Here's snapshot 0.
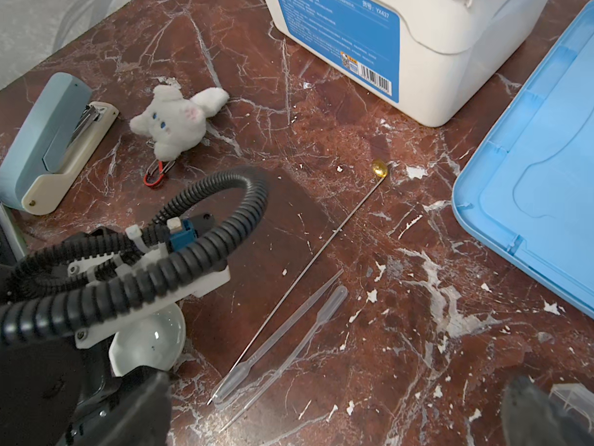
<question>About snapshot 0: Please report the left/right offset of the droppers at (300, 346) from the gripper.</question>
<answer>left 0.024 meters</answer>
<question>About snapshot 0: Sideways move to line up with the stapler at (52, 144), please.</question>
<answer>left 0.305 meters</answer>
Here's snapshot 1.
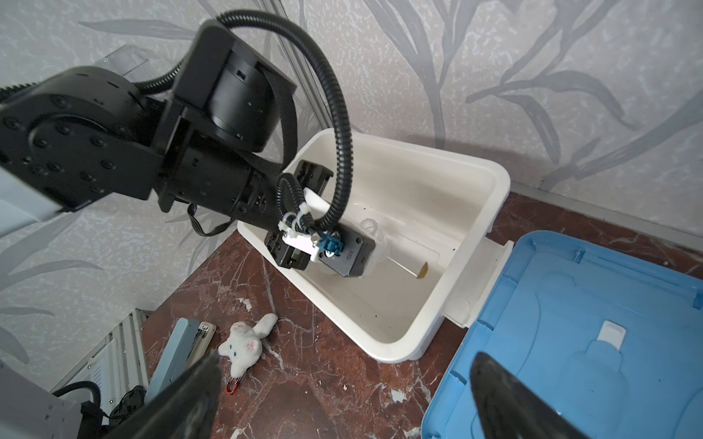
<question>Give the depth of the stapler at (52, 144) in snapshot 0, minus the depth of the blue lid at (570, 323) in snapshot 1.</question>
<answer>0.058 meters</answer>
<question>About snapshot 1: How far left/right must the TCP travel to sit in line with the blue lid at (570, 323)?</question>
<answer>right 0.289 meters</answer>
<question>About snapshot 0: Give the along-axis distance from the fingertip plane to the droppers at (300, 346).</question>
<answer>0.136 meters</answer>
